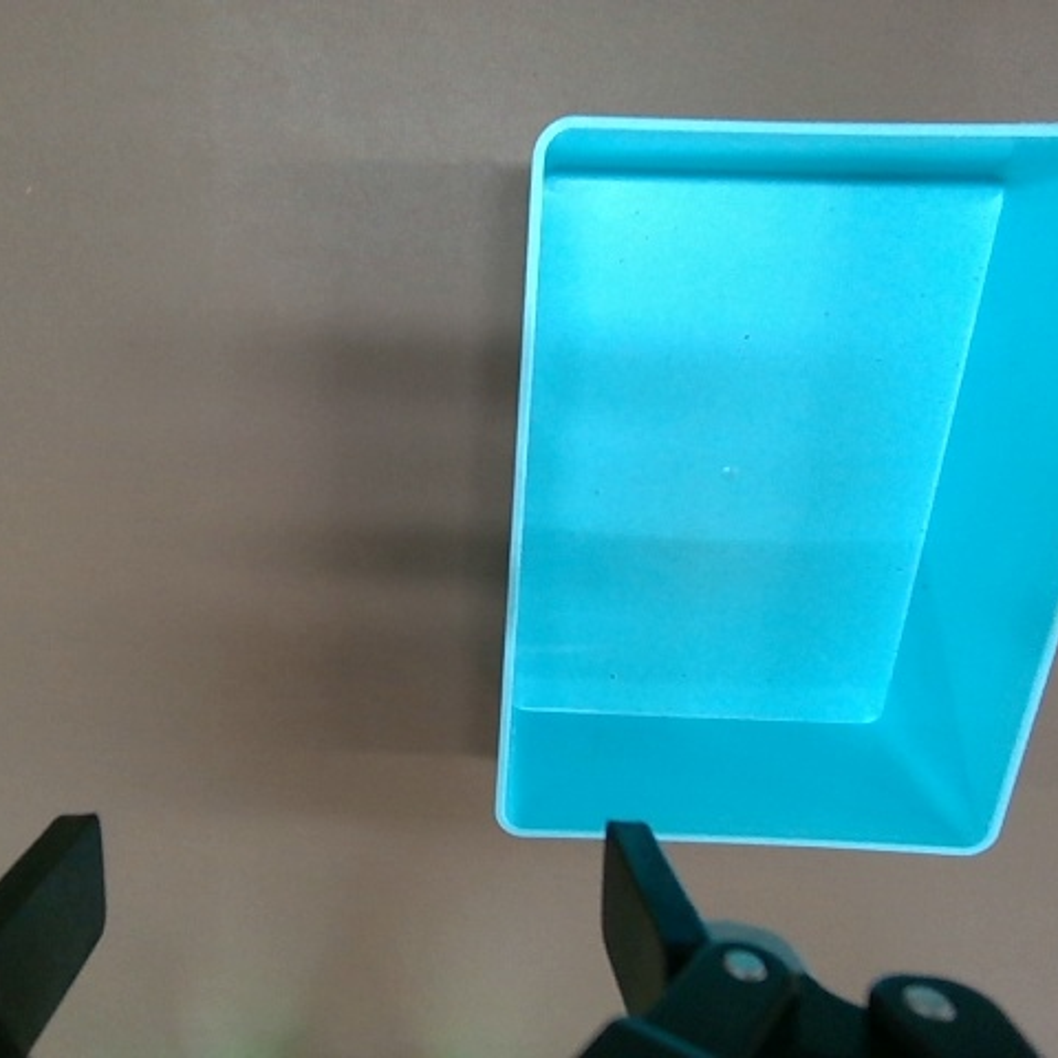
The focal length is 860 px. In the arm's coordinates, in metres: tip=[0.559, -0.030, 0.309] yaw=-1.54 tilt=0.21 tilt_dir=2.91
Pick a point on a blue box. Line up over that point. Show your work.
Blue box: pixel (821, 369)
Going straight down, the gripper lands at: (423, 463)
Gap right in the image ≈ 0.204 m
Gap up in the image ≈ 0.051 m
Image right, in the arm's axes = (cos(yaw), sin(yaw)) = (cos(-1.54), sin(-1.54)) = (0.031, -1.000)
Image up, in the arm's axes = (-sin(yaw), cos(yaw)) = (1.000, 0.031)
Move = gap right × image right + gap up × image up = 0.204 × (0.031, -1.000) + 0.051 × (1.000, 0.031) = (0.057, -0.202) m
Target = tip + move = (0.559, -0.030) + (0.057, -0.202) = (0.616, -0.232) m
Length of the move = √(0.057² + (-0.202)²) = 0.210 m
Lined up already (within 0.02 m)? 0.210 ≥ 0.02, so no
